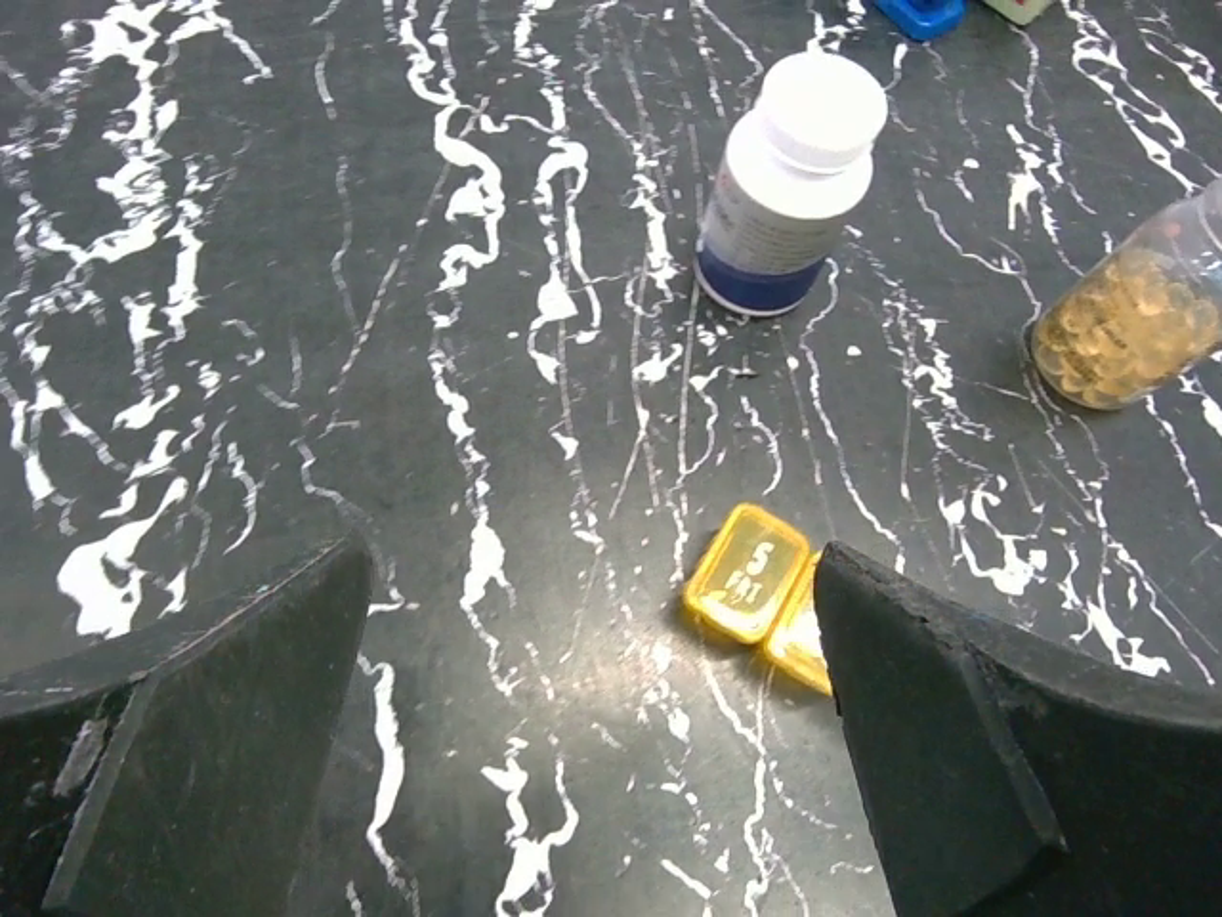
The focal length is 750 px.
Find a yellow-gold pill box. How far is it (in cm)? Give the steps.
Location: (753, 564)
Edge pixels: (715, 627), (780, 519)
Apparent span = sqrt((780 - 715)^2 + (627 - 519)^2) = 126 px
Physical span: about 4.2 cm
Depth = focal length * physical span / apparent span = 750 * 4.2 / 126 = 25.0 cm
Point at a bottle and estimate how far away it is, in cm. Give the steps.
Location: (795, 172)
Edge pixels: (718, 302), (854, 64)
Apparent span = sqrt((854 - 718)^2 + (302 - 64)^2) = 274 px
Physical span: about 9.5 cm
Depth = focal length * physical span / apparent span = 750 * 9.5 / 274 = 26.0 cm
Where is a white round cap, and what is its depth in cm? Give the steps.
Location: (821, 104)
Edge pixels: (776, 63), (863, 151)
Apparent span = sqrt((863 - 776)^2 + (151 - 63)^2) = 124 px
Physical span: about 3.9 cm
Depth = focal length * physical span / apparent span = 750 * 3.9 / 124 = 23.6 cm
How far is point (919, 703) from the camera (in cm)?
9.9
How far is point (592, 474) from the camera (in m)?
0.27
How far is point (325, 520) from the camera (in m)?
0.26
